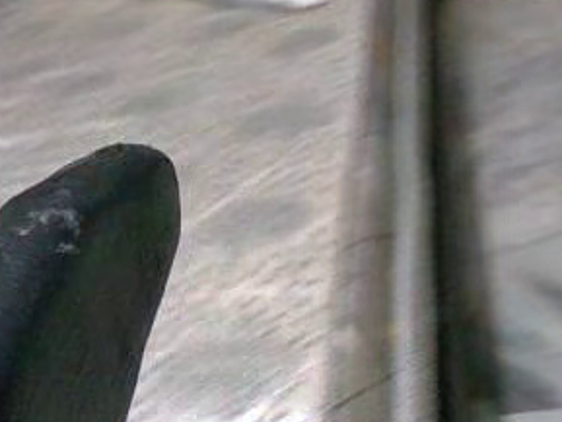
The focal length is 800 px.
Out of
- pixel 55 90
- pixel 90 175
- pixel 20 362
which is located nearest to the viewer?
pixel 20 362

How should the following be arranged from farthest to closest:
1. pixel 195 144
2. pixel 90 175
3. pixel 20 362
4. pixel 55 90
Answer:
1. pixel 55 90
2. pixel 195 144
3. pixel 90 175
4. pixel 20 362

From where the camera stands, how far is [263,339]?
0.545 m

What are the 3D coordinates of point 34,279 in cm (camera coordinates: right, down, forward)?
(-2.0, 0.5, 6.9)

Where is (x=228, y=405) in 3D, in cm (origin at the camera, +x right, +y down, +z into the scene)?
(-3.1, 11.9, 51.1)

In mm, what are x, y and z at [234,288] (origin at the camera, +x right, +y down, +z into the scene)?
(-33, 55, 591)

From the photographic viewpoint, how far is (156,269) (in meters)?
0.101

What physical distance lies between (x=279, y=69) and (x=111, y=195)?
761mm

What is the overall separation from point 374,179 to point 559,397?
16.31 inches

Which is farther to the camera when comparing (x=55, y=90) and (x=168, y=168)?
(x=55, y=90)

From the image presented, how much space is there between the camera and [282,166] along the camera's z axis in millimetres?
691

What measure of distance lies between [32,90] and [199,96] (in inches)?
10.11

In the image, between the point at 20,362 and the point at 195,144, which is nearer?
the point at 20,362

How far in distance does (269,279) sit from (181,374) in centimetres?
9.1

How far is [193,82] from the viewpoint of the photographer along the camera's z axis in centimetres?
86.4

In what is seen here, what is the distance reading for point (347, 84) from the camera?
769 mm

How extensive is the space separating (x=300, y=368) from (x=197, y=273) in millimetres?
137

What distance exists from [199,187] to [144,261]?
61.3 cm

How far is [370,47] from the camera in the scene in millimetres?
813

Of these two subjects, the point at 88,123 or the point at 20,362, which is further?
the point at 88,123

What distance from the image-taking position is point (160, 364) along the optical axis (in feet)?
1.822

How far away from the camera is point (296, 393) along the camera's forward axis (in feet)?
1.641

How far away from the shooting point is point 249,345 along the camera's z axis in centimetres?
54.4
